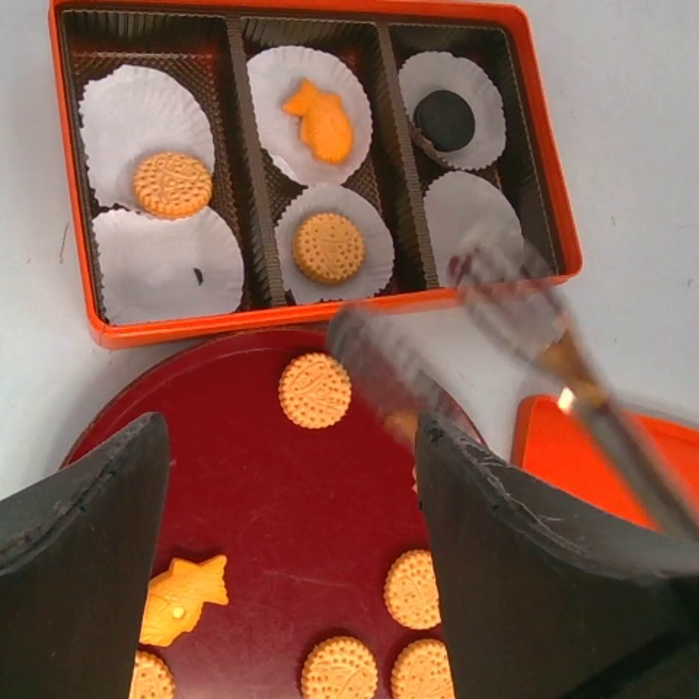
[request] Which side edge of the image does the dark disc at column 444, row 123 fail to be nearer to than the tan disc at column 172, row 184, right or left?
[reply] Left.
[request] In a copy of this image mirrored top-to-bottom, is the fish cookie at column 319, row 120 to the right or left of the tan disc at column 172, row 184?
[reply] Right.
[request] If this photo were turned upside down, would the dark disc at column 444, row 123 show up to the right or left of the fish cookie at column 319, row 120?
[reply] Left.
